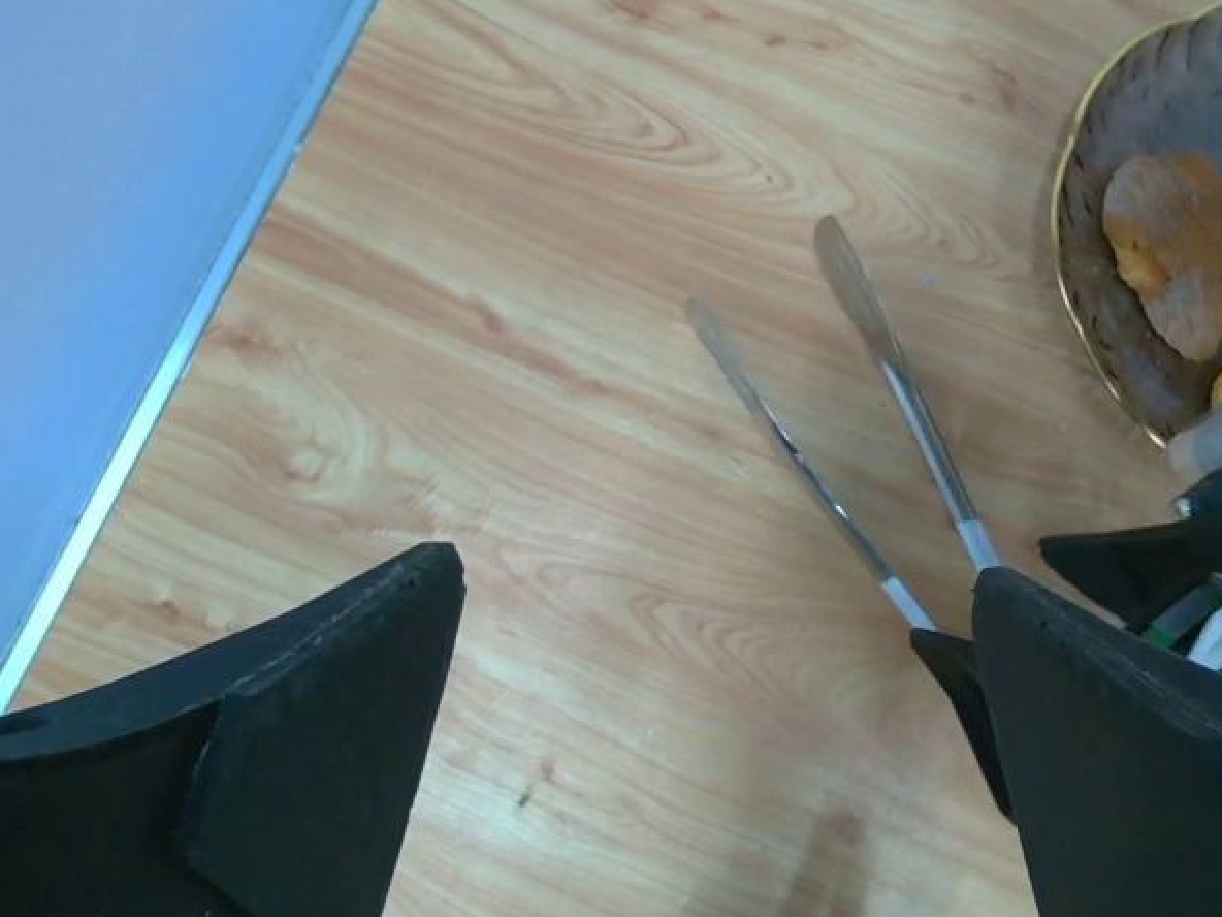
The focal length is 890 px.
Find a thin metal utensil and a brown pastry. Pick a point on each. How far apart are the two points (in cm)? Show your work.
Thin metal utensil: at (706, 327), depth ~ 40.6 cm
Brown pastry: at (1169, 219), depth ~ 40.1 cm
Gap in the image plane ~ 21.5 cm
Depth gap = 40.6 - 40.1 = 0.5 cm
Total distance = sqrt(gap in the image plane**2 + depth gap**2) = sqrt(21.5**2 + 0.5**2) = 21.5 cm
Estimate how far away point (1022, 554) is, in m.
0.404
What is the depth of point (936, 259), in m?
0.418
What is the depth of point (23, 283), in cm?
32.5
